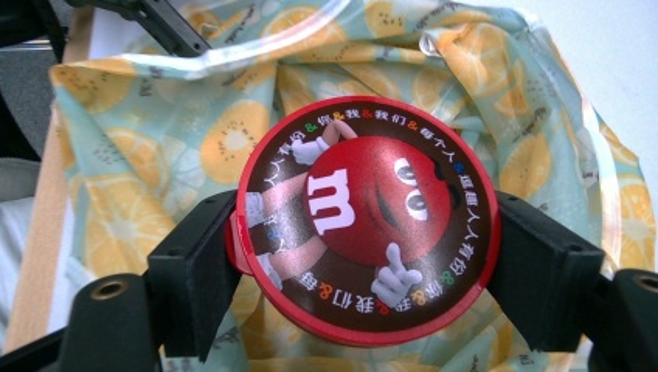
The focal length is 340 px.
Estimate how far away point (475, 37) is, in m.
0.19
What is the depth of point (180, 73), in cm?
16.4
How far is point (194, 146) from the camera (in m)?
0.18
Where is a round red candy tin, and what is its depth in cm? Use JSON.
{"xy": [367, 228], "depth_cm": 8.0}
